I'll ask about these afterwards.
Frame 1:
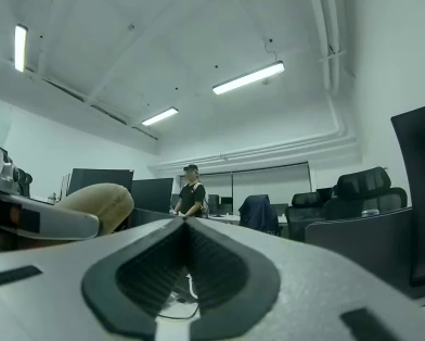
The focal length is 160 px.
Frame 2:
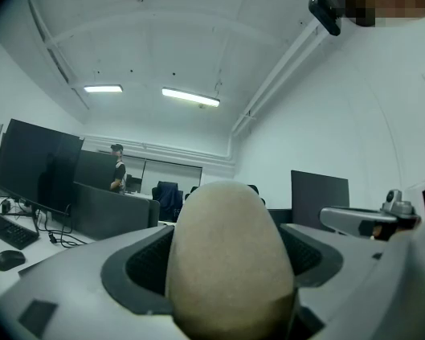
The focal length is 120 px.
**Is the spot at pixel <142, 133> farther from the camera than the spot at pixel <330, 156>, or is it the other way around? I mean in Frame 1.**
As for the spot at pixel <142, 133> and the spot at pixel <330, 156>, the farther away is the spot at pixel <142, 133>.

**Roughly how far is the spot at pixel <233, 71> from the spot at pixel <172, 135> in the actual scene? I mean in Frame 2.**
The distance from the spot at pixel <233, 71> to the spot at pixel <172, 135> is 2.27 m.

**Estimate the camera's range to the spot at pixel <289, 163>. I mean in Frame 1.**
Measured from the camera, the spot at pixel <289, 163> is 3.27 m away.

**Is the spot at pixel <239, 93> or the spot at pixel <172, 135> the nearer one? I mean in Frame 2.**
Of the spot at pixel <239, 93> and the spot at pixel <172, 135>, the lower depth value goes to the spot at pixel <239, 93>.

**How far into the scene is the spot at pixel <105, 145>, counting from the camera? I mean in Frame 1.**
The camera is separated from the spot at pixel <105, 145> by 3.81 m.

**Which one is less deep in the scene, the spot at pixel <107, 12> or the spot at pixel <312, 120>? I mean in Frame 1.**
Of the spot at pixel <107, 12> and the spot at pixel <312, 120>, the one in front from the camera's view is the spot at pixel <107, 12>.

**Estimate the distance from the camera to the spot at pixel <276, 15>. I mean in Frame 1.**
Along the camera's viewing axis, the spot at pixel <276, 15> is 1.59 m out.

